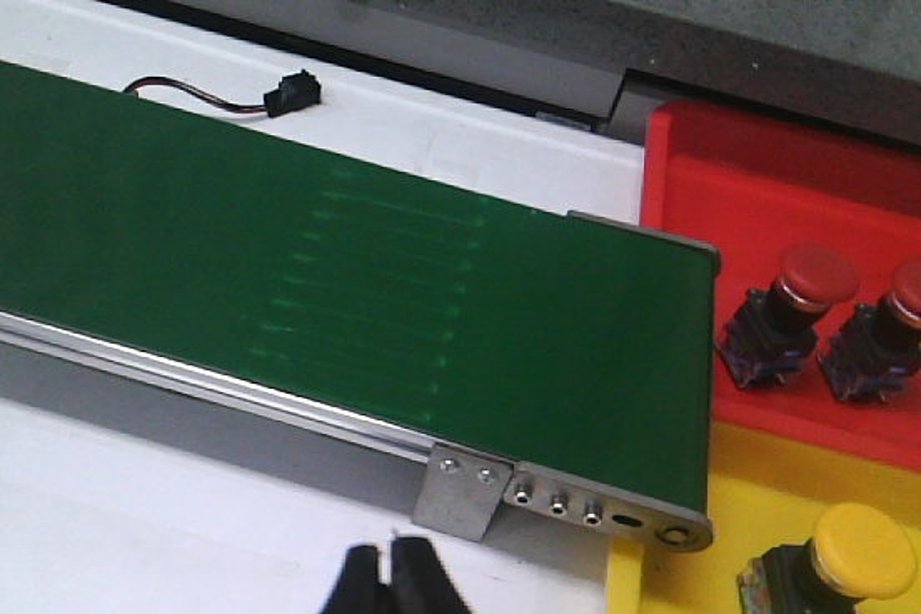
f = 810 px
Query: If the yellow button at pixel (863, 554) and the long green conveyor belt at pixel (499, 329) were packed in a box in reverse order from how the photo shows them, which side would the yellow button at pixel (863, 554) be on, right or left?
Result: left
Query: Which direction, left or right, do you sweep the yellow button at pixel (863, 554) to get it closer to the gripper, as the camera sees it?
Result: left
